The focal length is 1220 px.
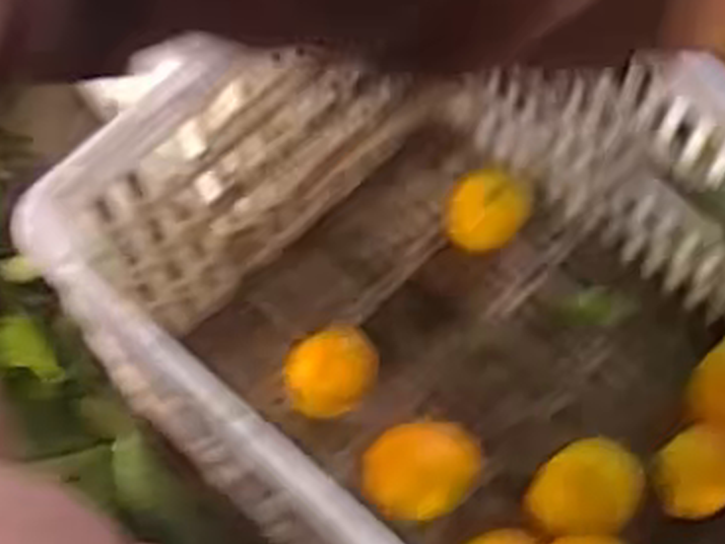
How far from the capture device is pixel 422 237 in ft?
3.022

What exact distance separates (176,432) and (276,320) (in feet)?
0.478

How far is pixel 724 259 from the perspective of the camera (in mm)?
795

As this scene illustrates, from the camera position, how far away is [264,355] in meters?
0.910

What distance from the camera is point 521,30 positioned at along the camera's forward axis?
1.176 feet

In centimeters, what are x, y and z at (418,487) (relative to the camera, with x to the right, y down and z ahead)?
(3.8, 14.2, 79.7)

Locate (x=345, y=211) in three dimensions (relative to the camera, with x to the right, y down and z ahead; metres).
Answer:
(-0.011, -0.045, 0.927)

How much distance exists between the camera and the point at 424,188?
3.107 ft

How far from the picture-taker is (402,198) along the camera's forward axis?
3.059 feet

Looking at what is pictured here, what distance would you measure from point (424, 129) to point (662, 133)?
258mm

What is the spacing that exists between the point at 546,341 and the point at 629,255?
0.291 ft

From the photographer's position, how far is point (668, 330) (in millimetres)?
865

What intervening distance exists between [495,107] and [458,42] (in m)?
0.586

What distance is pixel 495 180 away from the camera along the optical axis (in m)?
0.903

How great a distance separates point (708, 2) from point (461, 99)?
57.5cm

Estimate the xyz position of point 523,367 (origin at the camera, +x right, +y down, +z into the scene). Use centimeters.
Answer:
(11.9, 7.0, 88.3)

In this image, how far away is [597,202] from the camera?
34.70 inches

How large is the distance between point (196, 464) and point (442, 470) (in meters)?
0.160
